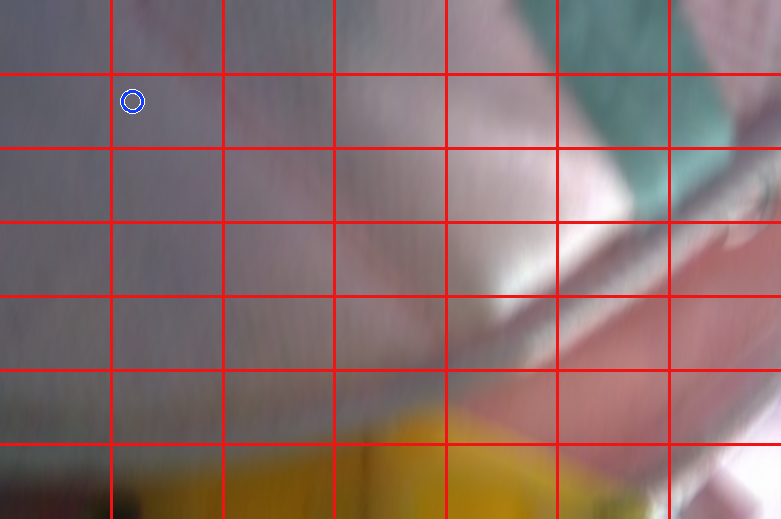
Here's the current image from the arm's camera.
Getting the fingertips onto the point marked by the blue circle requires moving 0.019 m to the left, 0.052 m up and 0.014 m back.
